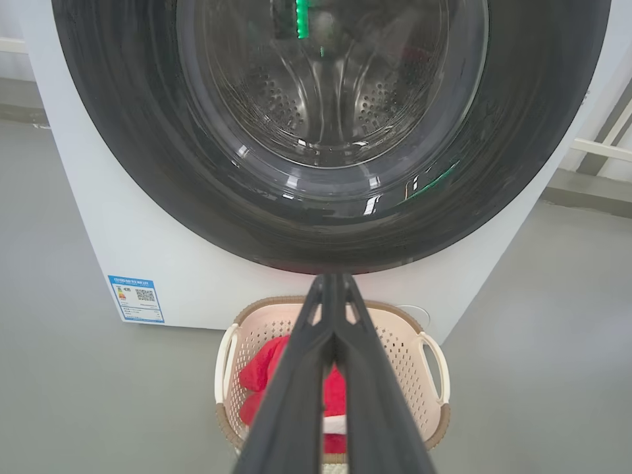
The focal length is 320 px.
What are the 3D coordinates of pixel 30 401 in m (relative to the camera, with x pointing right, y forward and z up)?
(-0.406, 0.466, -0.234)

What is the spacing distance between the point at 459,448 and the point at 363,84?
53.0 centimetres

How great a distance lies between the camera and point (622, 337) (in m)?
0.695

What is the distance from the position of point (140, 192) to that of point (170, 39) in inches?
7.11

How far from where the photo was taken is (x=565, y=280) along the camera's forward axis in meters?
0.835

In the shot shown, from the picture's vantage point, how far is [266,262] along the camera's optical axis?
416mm

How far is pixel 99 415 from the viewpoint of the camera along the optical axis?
46.5 centimetres

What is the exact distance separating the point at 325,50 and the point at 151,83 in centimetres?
17.7

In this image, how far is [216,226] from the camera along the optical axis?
0.381 meters

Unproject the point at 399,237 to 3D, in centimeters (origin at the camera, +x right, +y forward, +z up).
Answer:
(10.0, 38.4, -0.2)

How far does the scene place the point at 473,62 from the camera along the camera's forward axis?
308mm

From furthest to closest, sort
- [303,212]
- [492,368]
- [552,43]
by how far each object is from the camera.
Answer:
1. [492,368]
2. [303,212]
3. [552,43]

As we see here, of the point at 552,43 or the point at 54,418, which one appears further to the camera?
the point at 54,418

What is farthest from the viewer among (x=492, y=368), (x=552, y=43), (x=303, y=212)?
(x=492, y=368)

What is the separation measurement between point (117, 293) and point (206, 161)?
1.003ft

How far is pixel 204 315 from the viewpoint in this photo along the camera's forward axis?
1.781ft

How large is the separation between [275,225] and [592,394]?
0.676 m

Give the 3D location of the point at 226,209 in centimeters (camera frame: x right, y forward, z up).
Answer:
(-10.0, 36.9, 3.1)

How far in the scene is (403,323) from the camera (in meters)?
0.494

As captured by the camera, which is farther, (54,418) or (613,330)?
(613,330)

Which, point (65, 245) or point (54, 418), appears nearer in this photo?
point (54, 418)

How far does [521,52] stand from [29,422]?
0.733 m

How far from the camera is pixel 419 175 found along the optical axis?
37.3 centimetres
